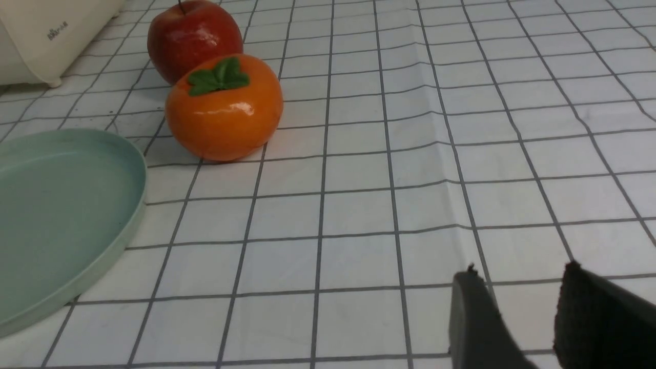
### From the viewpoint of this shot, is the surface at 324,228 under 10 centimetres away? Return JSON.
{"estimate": false}

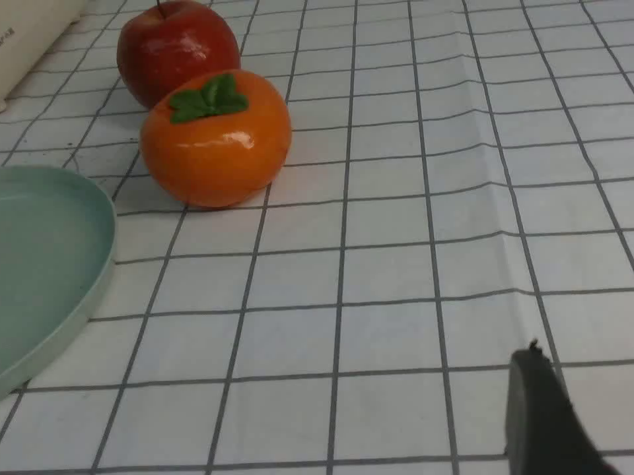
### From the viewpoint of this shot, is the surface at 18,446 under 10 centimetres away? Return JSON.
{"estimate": false}

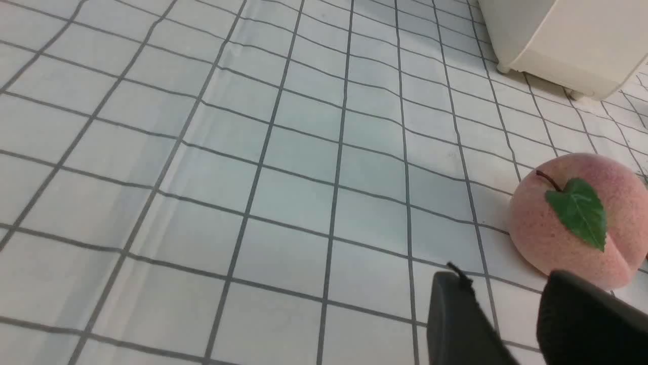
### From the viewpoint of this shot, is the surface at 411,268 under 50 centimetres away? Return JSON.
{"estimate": true}

